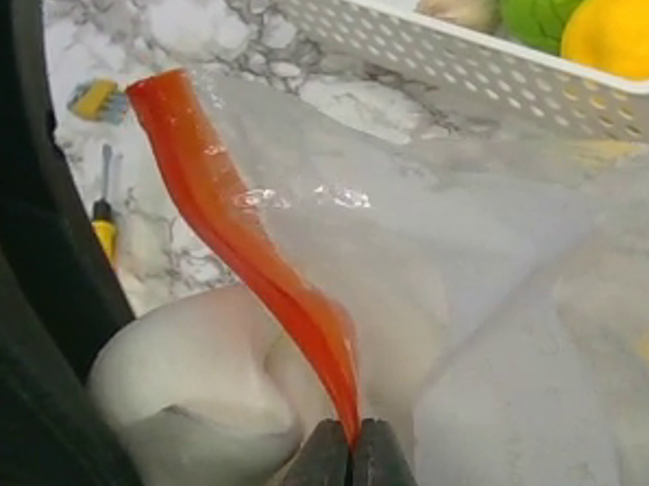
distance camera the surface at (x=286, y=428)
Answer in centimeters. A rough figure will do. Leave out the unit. 14
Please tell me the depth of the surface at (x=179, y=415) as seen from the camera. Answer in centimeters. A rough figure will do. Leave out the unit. 13
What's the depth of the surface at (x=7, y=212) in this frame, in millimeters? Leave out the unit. 145
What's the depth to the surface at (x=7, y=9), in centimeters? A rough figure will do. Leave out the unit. 13
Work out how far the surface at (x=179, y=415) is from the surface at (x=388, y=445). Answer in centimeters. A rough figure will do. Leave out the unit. 3
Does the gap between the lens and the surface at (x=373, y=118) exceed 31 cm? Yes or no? Yes.
